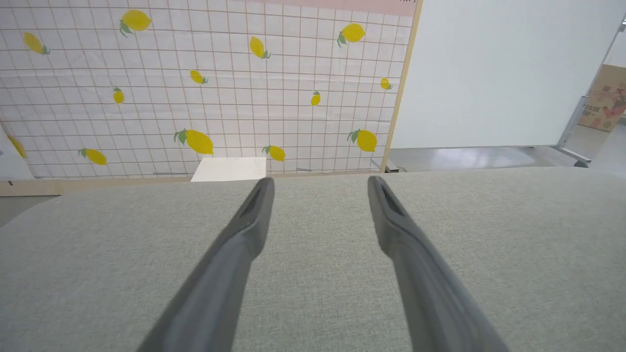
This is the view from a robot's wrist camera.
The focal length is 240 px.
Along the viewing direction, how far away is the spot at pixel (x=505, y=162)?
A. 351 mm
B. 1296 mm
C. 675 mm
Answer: B
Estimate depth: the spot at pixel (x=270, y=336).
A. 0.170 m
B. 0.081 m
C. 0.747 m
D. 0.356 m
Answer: A
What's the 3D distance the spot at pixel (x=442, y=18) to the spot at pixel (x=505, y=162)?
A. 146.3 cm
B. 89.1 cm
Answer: B
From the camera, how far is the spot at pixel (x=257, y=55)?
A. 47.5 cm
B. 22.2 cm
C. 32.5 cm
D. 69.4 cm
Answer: D
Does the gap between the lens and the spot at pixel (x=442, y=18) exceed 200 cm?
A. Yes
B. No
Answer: B
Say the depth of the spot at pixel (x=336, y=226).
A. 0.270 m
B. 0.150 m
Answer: A
